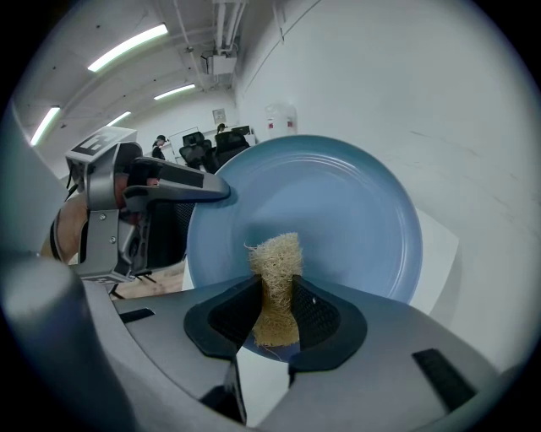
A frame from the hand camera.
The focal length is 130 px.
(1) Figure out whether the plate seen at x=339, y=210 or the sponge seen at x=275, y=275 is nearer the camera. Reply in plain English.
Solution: The sponge is closer.
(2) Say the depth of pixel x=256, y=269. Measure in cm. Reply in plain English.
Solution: 10.7 cm, roughly.
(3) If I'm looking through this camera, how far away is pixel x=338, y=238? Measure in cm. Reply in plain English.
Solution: I'd estimate 13.9 cm.
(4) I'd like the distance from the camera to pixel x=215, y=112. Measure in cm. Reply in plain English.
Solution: Estimated at 359.6 cm.
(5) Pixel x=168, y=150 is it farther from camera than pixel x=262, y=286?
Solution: Yes
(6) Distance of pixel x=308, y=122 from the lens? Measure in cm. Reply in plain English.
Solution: Maybe 99.1 cm.
